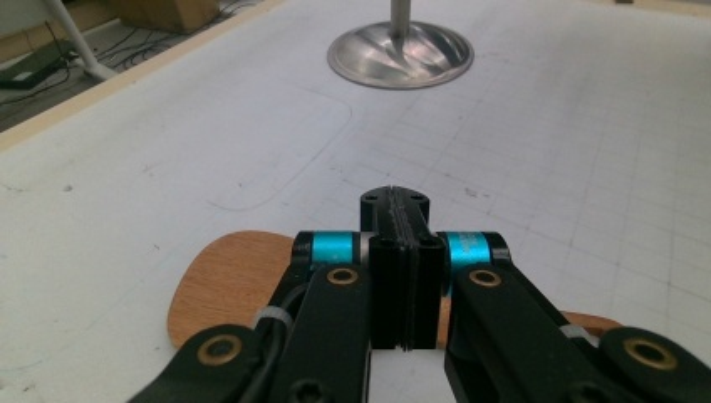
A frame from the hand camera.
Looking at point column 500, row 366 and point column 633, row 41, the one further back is point column 633, row 41.
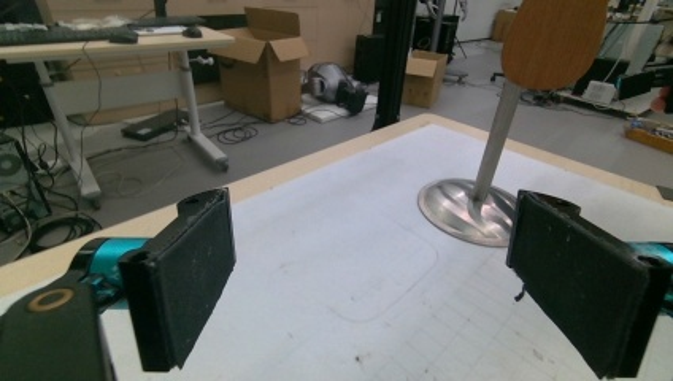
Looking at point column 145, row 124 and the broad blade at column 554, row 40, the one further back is point column 145, row 124.
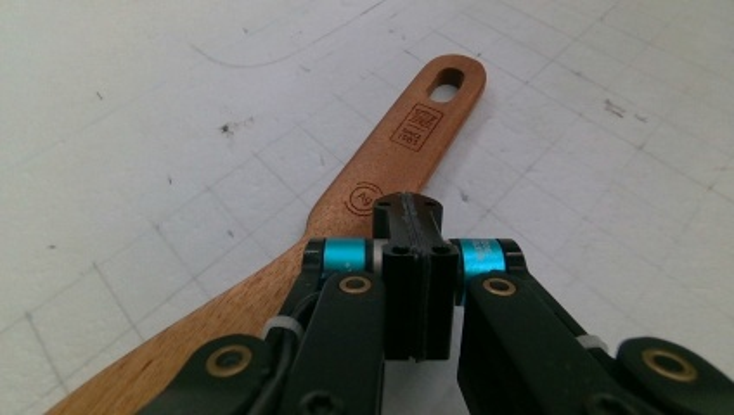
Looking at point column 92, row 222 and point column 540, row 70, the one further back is point column 540, row 70.
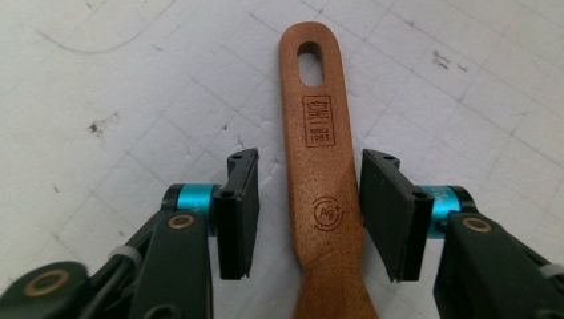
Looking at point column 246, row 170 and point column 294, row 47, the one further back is point column 294, row 47.
